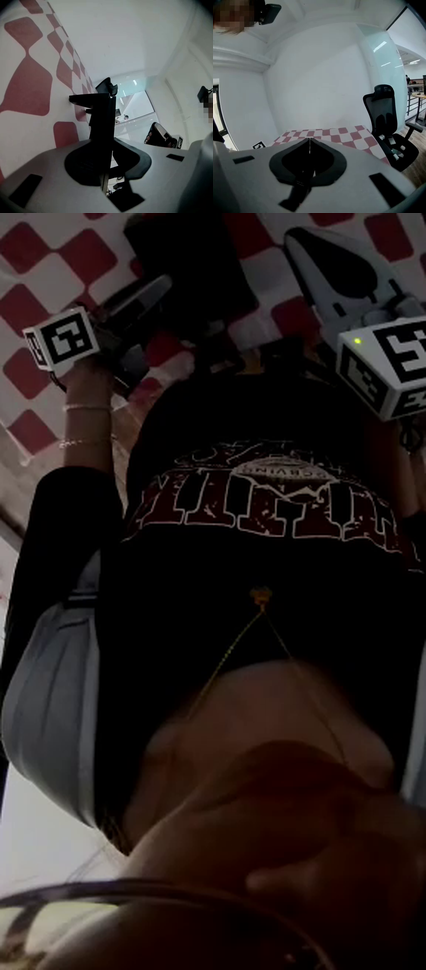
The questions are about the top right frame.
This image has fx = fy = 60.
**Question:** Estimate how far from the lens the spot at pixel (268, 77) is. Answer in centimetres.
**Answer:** Seen from the camera, the spot at pixel (268, 77) lies at a depth of 111.7 cm.

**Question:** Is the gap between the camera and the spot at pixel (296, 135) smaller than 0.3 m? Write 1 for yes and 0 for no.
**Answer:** 0

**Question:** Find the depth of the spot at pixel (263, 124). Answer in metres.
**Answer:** Along the camera's viewing axis, the spot at pixel (263, 124) is 1.049 m out.

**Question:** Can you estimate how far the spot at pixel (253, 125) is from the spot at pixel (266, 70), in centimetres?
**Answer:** The estimated distance from the spot at pixel (253, 125) to the spot at pixel (266, 70) is 131.4 cm.

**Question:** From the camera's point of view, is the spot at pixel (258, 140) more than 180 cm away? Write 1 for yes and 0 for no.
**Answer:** 0

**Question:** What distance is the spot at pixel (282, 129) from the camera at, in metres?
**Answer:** Looking through the camera, the spot at pixel (282, 129) is about 1.354 m away.

